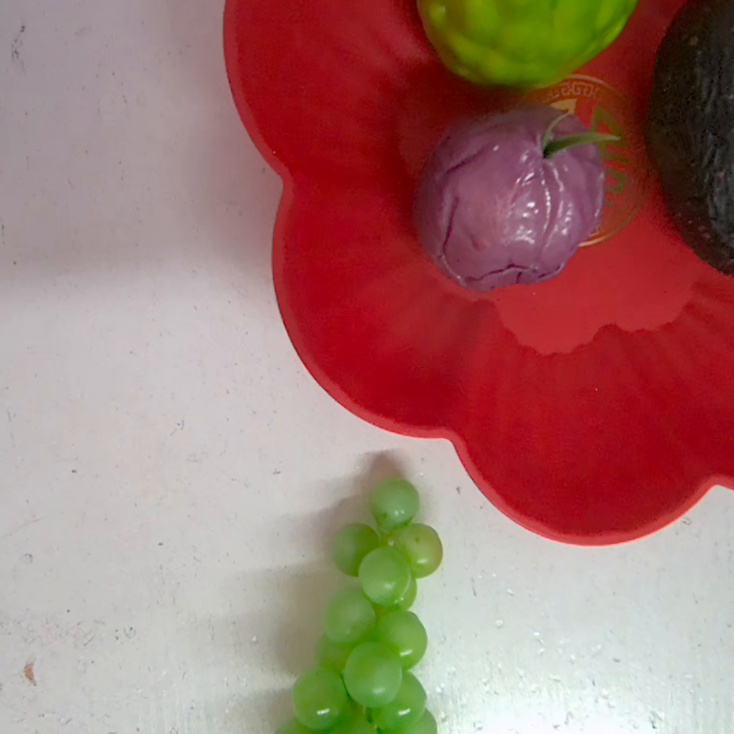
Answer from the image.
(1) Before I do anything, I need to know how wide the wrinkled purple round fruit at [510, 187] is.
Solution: Roughly 5.8 centimetres.
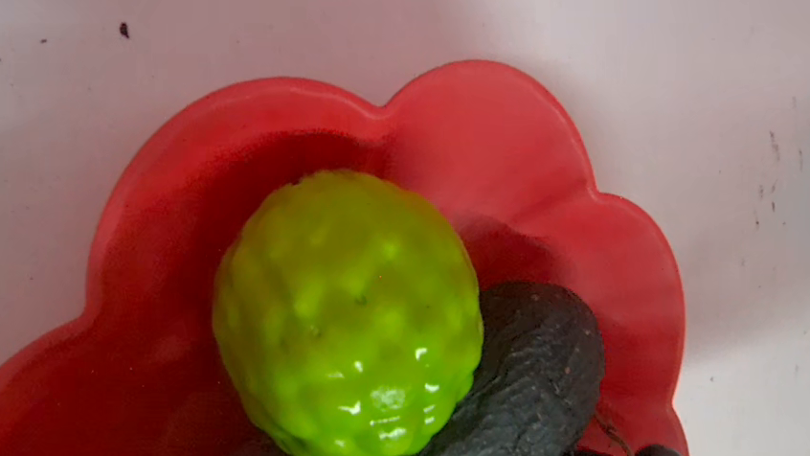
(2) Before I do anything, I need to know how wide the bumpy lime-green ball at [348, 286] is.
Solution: Roughly 6.8 centimetres.
